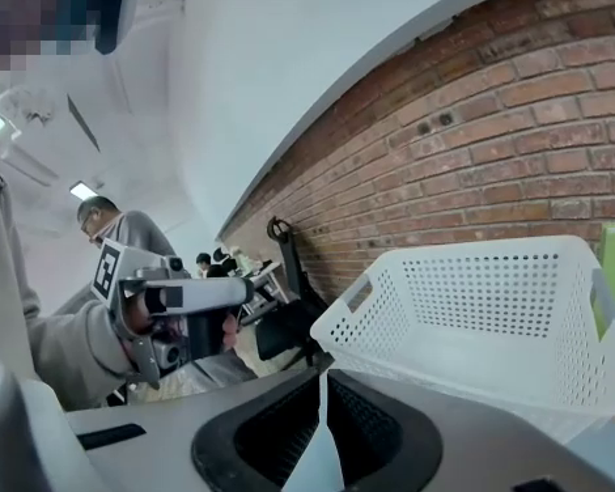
Operator: Is the point at (228, 416) located more distant from the camera compared to the point at (452, 177)? Answer yes or no.
Robot: no
Operator: What's the camera's distance to the point at (254, 97)?
Robot: 0.775m
Operator: Find the distance between the point at (370, 224) and the point at (245, 350).
Robot: 2.144m
